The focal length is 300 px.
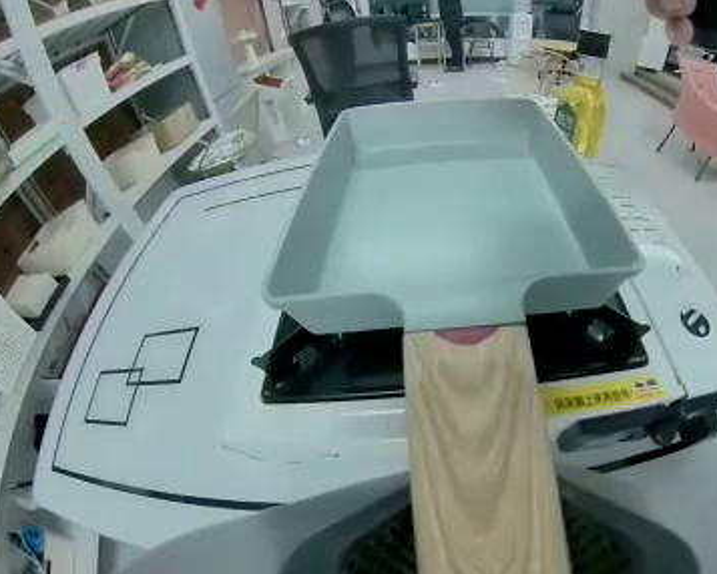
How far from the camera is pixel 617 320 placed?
121 millimetres

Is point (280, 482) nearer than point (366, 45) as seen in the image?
Yes

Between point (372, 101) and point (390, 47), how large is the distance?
0.934ft

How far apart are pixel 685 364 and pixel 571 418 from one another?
8.1 cm

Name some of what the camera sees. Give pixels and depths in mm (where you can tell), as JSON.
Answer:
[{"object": "frying pan", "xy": [428, 215]}, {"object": "stove", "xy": [601, 344], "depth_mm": 126}]

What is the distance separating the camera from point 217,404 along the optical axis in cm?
28.2

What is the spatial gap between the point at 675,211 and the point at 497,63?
4379 mm

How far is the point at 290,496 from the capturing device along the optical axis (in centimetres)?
20.7

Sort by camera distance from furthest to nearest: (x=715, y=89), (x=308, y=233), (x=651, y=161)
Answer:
(x=651, y=161) > (x=715, y=89) > (x=308, y=233)

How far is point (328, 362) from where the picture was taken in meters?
0.176

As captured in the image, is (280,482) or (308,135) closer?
(280,482)

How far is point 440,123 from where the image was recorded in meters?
0.183

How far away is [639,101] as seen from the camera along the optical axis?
2309 millimetres

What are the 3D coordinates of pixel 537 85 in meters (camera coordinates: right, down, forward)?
(2.009, -2.660, 3.025)

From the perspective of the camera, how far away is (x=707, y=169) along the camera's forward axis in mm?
1347

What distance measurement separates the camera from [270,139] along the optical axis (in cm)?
295.9

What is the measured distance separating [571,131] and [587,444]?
325 millimetres

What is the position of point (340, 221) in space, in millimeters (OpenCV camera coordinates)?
(-11, -36, 174)
